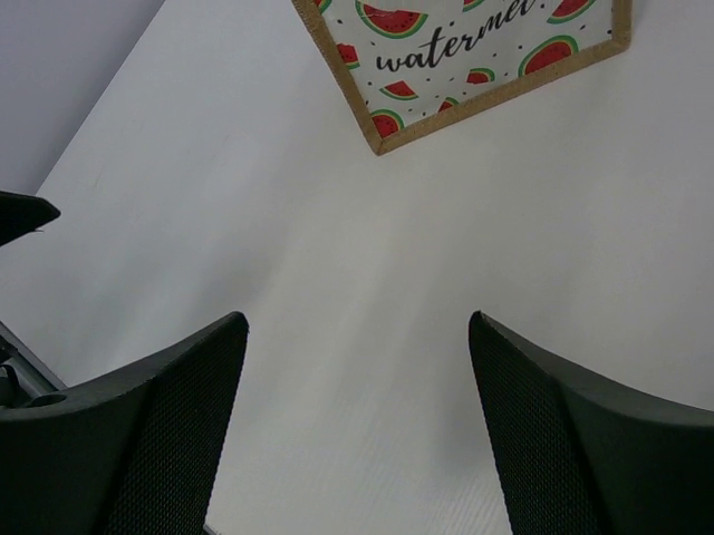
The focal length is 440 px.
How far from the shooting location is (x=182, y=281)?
45.5 centimetres

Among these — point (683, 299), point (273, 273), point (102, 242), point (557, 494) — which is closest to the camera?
point (557, 494)

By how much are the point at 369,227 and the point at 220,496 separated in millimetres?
255

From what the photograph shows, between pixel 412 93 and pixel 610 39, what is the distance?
0.516 feet

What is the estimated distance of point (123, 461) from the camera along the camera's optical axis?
2.85 inches

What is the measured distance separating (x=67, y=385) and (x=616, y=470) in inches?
21.66

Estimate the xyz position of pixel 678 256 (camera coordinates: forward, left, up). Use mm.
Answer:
(282, -207, 9)

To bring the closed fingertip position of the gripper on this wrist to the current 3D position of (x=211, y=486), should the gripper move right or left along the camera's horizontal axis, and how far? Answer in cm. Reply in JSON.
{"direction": "left", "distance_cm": 4.0}

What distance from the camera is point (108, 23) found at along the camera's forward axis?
66.1 cm

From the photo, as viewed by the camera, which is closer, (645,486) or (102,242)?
(645,486)

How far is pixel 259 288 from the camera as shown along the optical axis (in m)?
0.411

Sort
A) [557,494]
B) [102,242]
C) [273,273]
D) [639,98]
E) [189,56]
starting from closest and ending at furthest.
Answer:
[557,494] < [639,98] < [273,273] < [102,242] < [189,56]

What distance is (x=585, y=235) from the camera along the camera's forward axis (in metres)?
0.310

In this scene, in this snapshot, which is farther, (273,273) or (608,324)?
(273,273)

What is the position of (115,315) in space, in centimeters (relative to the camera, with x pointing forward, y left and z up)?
(47.9, 27.3, -5.0)

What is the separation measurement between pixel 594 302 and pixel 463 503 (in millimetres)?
159

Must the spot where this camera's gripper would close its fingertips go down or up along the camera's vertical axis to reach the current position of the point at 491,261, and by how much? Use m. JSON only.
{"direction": "up", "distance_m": 0.024}

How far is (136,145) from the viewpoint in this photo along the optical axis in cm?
57.9

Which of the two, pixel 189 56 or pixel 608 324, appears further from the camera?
pixel 189 56

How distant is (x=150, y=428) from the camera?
0.267 feet

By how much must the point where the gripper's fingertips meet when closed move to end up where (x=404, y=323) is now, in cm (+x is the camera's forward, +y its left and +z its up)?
(19.2, -3.4, -2.4)

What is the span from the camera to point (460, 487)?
286 mm

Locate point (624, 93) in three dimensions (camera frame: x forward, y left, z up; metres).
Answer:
(0.336, -0.204, 0.139)

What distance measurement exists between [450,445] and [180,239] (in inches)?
13.90

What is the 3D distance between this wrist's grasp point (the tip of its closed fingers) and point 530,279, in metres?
0.206

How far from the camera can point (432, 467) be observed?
297 mm

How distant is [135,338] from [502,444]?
0.436 metres
